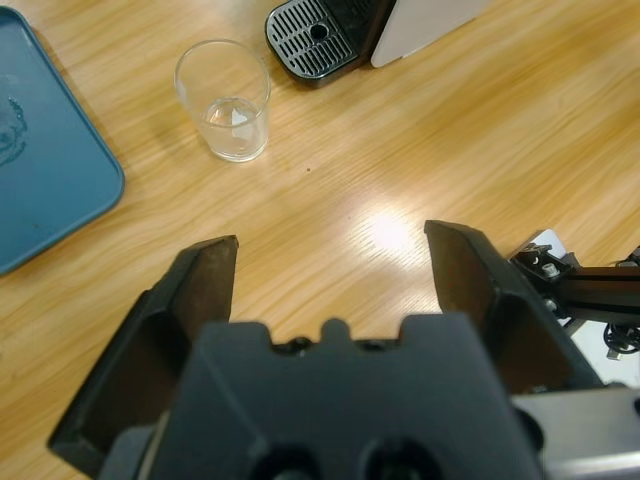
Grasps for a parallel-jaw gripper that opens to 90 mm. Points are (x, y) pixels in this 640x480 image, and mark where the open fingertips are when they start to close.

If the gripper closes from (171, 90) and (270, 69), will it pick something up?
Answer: Yes

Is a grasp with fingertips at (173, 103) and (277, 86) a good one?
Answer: Yes

